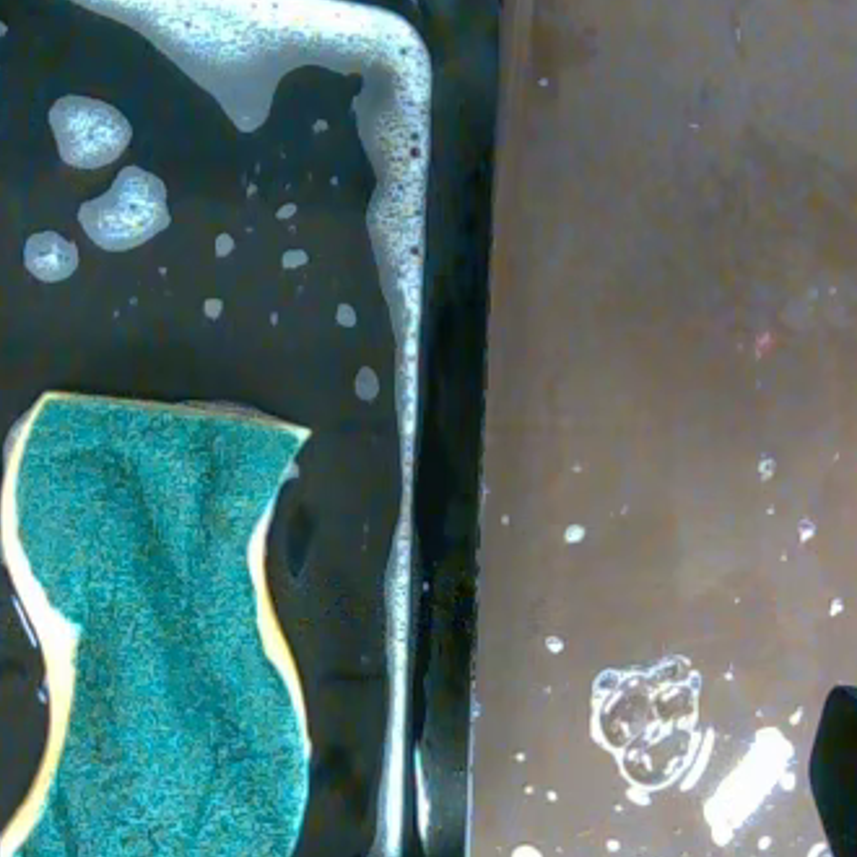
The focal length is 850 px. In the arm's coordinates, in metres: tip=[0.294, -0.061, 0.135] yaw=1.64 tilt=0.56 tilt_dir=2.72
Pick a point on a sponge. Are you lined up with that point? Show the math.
Sponge: pixel (162, 806)
Going straight down, the gripper lands at: (254, 580)
Error right in the image: about -0.023 m
Error up in the image: about -0.058 m
Image right, in the arm's axes = (cos(yaw), sin(yaw)) = (cos(1.64), sin(1.64)) = (-0.069, 0.998)
Image up, in the arm's axes = (-sin(yaw), cos(yaw)) = (-0.998, -0.069)
Move = error right * image right + error up * image up = -0.023 * (-0.069, 0.998) + (-0.058) * (-0.998, -0.069) = (0.059, -0.019) m
Goal = tip + move = (0.294, -0.061) + (0.059, -0.019) = (0.353, -0.080) m
Distance to move = sqrt(0.059^2 + (-0.019)^2) = 0.062 m
Lined up (within 0.02 m)? 0.062 >= 0.02, so no
